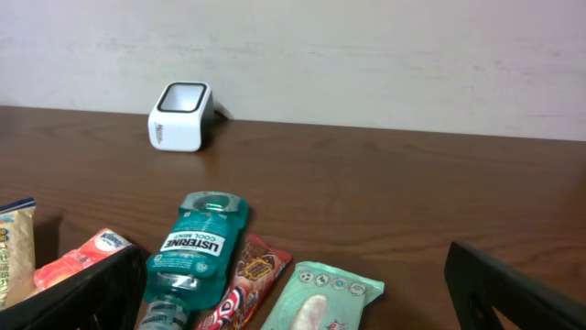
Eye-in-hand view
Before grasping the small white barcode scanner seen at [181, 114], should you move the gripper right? No.
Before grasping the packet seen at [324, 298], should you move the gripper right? Yes.
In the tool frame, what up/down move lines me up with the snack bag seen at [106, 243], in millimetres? 114 down
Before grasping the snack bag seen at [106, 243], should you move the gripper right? No.
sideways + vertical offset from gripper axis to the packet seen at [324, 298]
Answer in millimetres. 26 right, 119 down
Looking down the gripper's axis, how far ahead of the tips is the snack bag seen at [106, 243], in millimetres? 151
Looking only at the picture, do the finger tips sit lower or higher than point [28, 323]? Higher.
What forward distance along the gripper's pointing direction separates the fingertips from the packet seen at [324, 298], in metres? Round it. 0.09
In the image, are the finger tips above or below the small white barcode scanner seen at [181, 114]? Below.
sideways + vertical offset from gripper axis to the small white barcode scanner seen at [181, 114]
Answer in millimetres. 177 left, 54 down
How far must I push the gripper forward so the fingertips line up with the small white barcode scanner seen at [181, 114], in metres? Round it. 0.39
